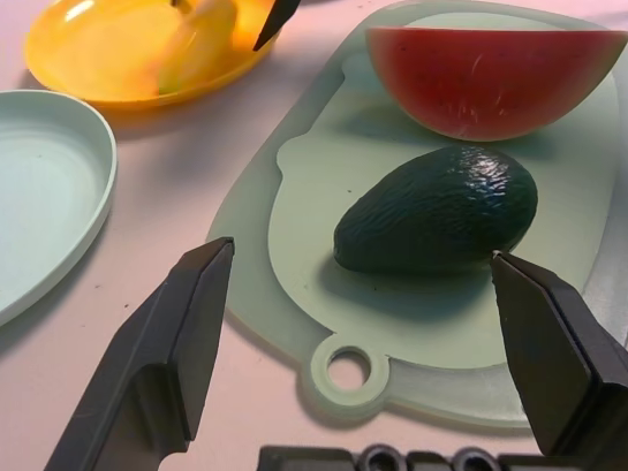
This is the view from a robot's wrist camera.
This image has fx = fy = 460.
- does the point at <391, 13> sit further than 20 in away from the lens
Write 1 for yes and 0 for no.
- 0
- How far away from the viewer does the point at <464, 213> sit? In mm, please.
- 179 mm
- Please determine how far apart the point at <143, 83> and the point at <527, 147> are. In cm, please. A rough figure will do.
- 27 cm
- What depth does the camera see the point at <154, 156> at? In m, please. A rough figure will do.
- 0.29 m
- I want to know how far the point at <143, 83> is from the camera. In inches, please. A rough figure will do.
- 13 in
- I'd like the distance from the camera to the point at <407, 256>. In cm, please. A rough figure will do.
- 19 cm
